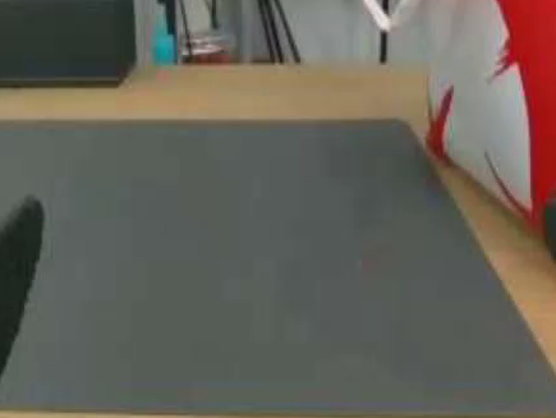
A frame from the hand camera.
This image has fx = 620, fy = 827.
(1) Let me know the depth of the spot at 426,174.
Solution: roughly 54.8 cm
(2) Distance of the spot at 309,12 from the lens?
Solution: roughly 347.1 cm
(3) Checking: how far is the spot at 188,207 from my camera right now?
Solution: roughly 48.2 cm
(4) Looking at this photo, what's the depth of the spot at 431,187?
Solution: roughly 52.0 cm
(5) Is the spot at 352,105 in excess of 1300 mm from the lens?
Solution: nope
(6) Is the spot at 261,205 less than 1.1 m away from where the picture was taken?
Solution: yep
